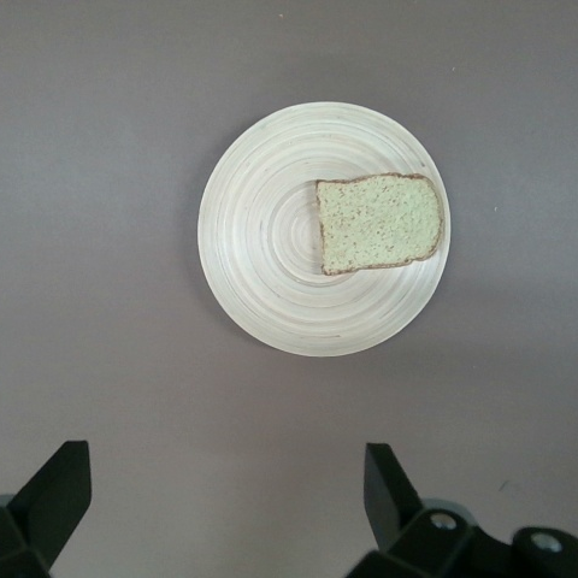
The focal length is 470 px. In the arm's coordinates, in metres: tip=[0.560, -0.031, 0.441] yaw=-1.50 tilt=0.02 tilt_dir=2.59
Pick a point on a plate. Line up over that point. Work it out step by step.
Plate: pixel (259, 225)
Where the gripper would land: (252, 308)
Error right in the image ≈ 0.010 m
Error up in the image ≈ 0.104 m
Image right, in the arm's axes = (cos(yaw), sin(yaw)) = (cos(-1.50), sin(-1.50)) = (0.071, -0.997)
Image up, in the arm's axes = (-sin(yaw), cos(yaw)) = (0.997, 0.071)
Move = error right * image right + error up * image up = 0.010 * (0.071, -0.997) + 0.104 * (0.997, 0.071) = (0.104, -0.003) m
New position = tip + move = (0.560, -0.031) + (0.104, -0.003) = (0.664, -0.034) m
Length of the move = sqrt(0.104^2 + (-0.003)^2) = 0.104 m
Lined up to begin with (within 0.02 m)? 0.104 >= 0.02, so no
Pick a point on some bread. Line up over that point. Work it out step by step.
Bread: pixel (379, 219)
Where the gripper would land: (252, 308)
Error right in the image ≈ 0.153 m
Error up in the image ≈ 0.106 m
Image right, in the arm's axes = (cos(yaw), sin(yaw)) = (cos(-1.50), sin(-1.50)) = (0.071, -0.997)
Image up, in the arm's axes = (-sin(yaw), cos(yaw)) = (0.997, 0.071)
Move = error right * image right + error up * image up = 0.153 * (0.071, -0.997) + 0.106 * (0.997, 0.071) = (0.117, -0.145) m
New position = tip + move = (0.560, -0.031) + (0.117, -0.145) = (0.677, -0.176) m
Length of the move = sqrt(0.117^2 + (-0.145)^2) = 0.186 m
Lined up to begin with (within 0.02 m)? 0.186 >= 0.02, so no
